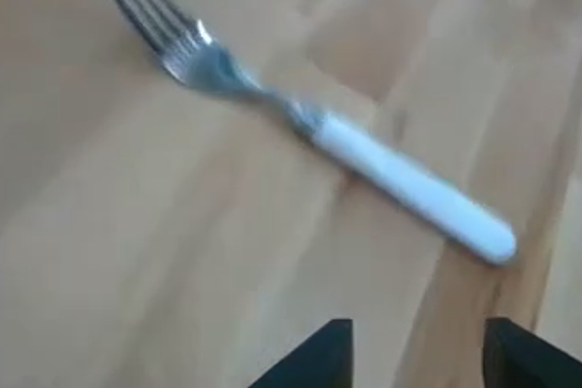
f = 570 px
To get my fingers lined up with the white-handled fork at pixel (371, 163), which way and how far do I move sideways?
Left: 1.2 centimeters

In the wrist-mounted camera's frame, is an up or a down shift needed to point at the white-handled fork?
Up

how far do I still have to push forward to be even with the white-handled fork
10.5 centimeters

